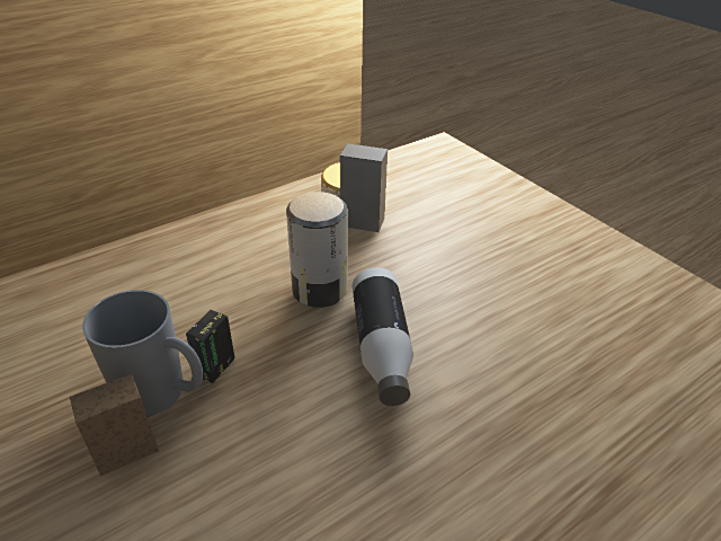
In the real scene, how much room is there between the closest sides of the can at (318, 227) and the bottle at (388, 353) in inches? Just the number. 0.4
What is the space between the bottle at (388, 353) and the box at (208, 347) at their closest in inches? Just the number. 5.2
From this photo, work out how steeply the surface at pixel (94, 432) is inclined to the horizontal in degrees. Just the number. 90
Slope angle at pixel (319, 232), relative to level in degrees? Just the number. 89
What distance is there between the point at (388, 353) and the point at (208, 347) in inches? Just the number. 6.9
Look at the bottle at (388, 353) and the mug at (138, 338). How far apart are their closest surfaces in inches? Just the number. 6.1
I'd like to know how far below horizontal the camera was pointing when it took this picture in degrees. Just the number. 39
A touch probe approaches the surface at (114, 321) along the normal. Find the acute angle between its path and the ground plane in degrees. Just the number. 2
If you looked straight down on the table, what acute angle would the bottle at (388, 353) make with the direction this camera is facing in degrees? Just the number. 6
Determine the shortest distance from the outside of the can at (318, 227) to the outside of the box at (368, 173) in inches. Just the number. 4.1
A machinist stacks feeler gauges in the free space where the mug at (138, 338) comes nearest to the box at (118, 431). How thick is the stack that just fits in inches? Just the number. 0.4
